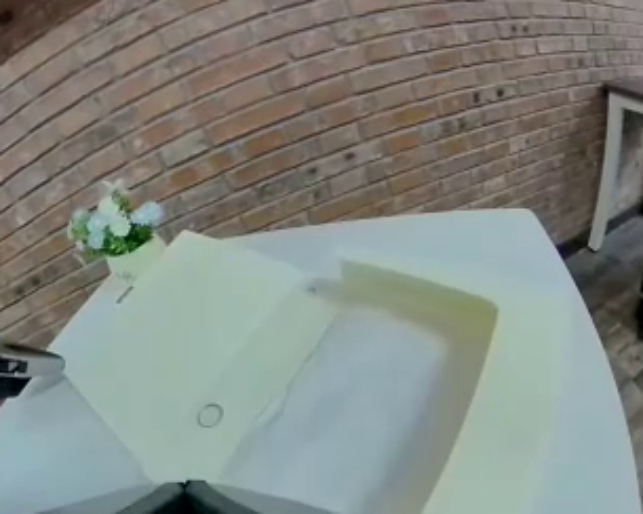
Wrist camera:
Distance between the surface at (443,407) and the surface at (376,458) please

Somewhere around 2.9 in.

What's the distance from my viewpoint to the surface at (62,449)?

Looks like 10.0 in.

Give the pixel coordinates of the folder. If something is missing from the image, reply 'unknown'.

(203,348)

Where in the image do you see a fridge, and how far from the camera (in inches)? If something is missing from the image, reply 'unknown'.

unknown

